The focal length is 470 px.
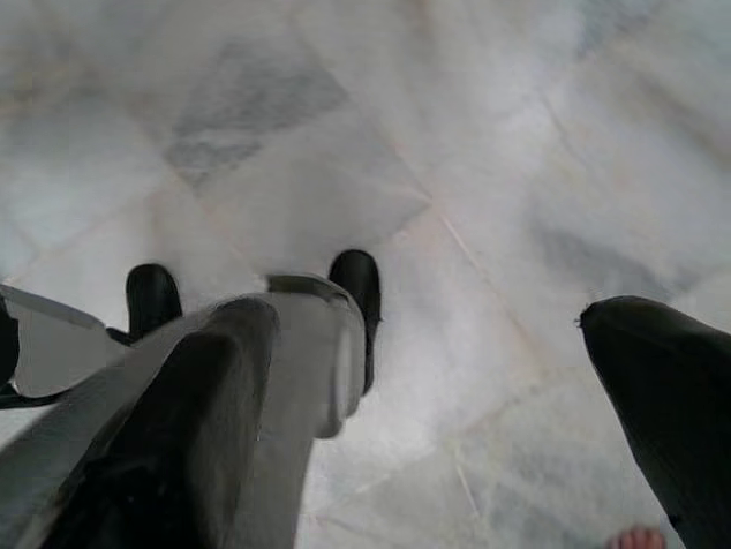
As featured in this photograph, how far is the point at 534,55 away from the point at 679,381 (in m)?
0.602

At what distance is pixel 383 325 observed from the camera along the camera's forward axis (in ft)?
2.031

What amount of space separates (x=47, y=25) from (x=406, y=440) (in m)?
0.715

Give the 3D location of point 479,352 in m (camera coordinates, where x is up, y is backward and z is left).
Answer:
(-0.102, -0.613, -0.149)

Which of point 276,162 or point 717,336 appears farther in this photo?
point 276,162

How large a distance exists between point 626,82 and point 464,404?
0.455 m

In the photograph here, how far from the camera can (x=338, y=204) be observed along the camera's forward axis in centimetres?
61.3

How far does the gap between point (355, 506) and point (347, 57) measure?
0.592 metres

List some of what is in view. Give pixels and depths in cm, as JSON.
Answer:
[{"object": "glossy marble floor", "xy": [458, 147], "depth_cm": 59.3}]

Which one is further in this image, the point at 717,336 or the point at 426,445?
the point at 426,445

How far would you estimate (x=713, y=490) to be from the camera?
2.68 inches

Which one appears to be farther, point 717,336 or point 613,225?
point 613,225

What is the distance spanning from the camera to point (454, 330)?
24.18 inches

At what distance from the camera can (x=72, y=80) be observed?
0.606 m

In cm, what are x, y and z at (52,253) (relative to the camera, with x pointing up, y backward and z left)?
(3.0, -64.1, 43.3)

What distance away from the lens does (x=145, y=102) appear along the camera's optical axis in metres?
0.606

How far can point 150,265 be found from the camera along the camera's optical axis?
0.623 metres

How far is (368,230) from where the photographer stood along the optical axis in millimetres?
614
